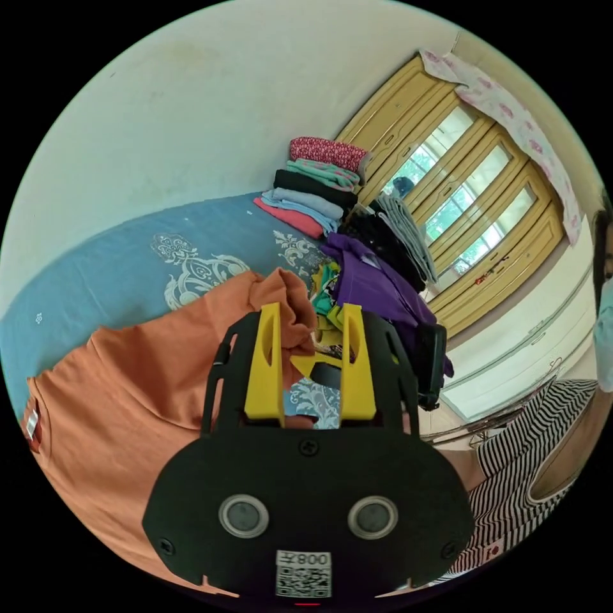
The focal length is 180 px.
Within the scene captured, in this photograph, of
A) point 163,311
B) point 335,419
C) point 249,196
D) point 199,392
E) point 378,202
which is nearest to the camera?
point 199,392

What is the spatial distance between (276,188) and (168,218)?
0.585 meters

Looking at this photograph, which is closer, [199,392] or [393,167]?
[199,392]

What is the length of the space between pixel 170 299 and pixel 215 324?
5.75 inches

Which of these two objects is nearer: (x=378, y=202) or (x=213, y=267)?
(x=213, y=267)

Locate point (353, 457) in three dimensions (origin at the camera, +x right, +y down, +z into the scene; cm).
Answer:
(1.4, 4.5, 4.4)

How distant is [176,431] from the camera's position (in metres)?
0.198

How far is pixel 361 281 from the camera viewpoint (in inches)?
15.00

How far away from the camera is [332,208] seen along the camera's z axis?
81.9 centimetres

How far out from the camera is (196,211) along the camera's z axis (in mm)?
564

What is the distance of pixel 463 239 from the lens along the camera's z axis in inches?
44.13

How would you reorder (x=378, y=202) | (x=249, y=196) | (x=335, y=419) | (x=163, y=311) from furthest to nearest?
1. (x=249, y=196)
2. (x=378, y=202)
3. (x=335, y=419)
4. (x=163, y=311)

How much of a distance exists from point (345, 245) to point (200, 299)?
1.422ft

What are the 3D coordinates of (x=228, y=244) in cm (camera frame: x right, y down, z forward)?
(-27.6, -23.4, 56.1)

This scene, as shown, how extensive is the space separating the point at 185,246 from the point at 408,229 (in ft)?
2.903

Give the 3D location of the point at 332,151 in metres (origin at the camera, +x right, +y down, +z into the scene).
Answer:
(0.124, -0.816, 0.688)

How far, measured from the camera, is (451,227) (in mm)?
1111

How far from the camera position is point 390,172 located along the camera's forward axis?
1057 mm

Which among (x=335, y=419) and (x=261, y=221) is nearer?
(x=335, y=419)

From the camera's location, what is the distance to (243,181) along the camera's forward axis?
75.2 cm

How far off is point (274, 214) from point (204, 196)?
370mm

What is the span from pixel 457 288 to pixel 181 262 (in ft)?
6.554

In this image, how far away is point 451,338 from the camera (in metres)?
1.595
